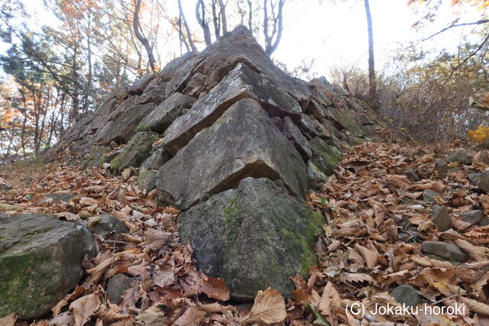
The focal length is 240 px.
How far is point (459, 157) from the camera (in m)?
3.449
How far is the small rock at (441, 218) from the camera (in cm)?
219.3
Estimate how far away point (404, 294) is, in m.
1.531
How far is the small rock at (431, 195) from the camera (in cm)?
268.2
